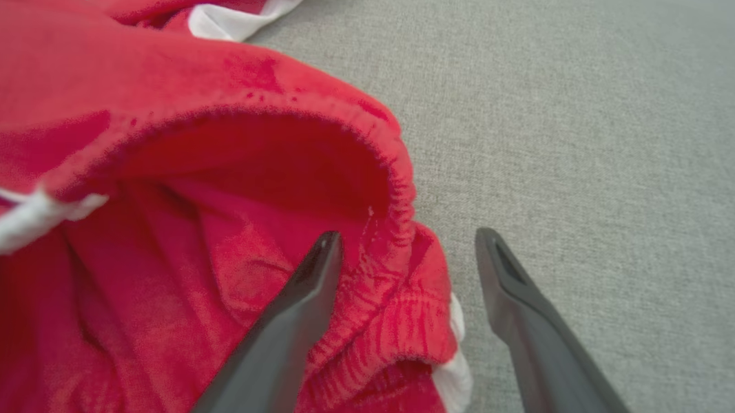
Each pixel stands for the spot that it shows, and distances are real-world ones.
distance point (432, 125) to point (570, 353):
4.4 inches.
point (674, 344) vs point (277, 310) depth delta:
1.1 inches.
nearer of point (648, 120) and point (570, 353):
Point (570, 353).
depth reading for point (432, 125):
6.0 inches.
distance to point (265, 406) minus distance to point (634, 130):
-3.8 inches.
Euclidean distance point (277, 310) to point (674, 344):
5.1 inches.
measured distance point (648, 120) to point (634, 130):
0.6 inches.
